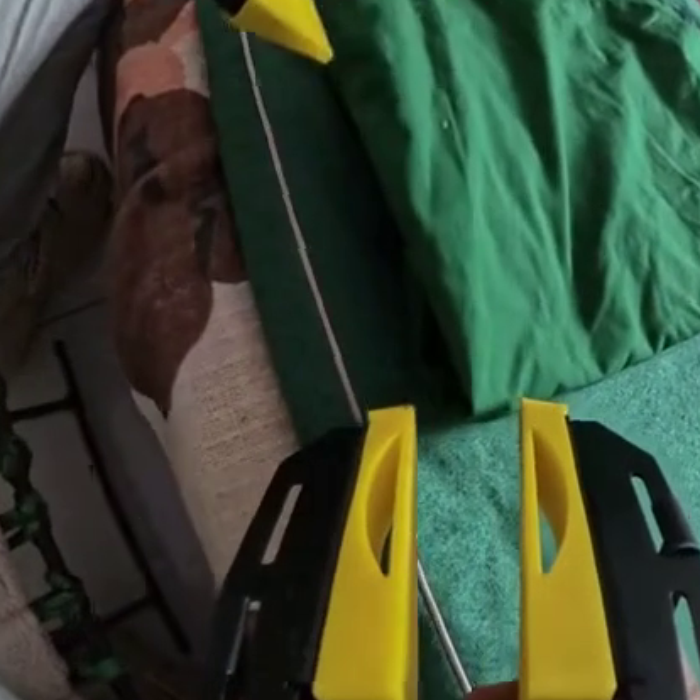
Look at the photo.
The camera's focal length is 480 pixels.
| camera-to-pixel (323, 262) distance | 261 mm |
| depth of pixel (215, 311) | 261 mm |
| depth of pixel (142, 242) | 278 mm |
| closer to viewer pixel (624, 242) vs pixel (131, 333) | pixel (131, 333) |
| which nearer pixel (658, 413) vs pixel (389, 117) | pixel (389, 117) |
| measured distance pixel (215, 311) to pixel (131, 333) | 59 mm |
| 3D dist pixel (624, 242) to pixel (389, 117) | 200 mm |
